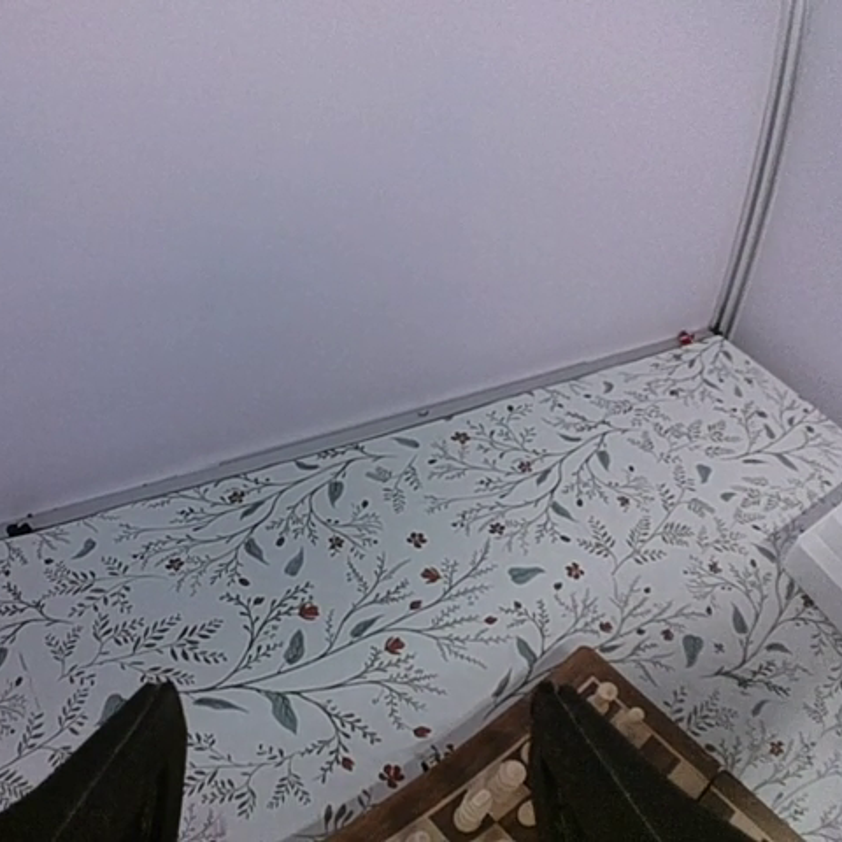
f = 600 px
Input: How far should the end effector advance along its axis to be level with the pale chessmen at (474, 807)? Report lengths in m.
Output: 0.110
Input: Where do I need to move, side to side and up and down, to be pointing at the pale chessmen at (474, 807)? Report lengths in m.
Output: right by 0.072, then down by 0.262
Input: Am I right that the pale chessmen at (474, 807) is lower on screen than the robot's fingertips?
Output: yes
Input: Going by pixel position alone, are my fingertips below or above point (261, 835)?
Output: above
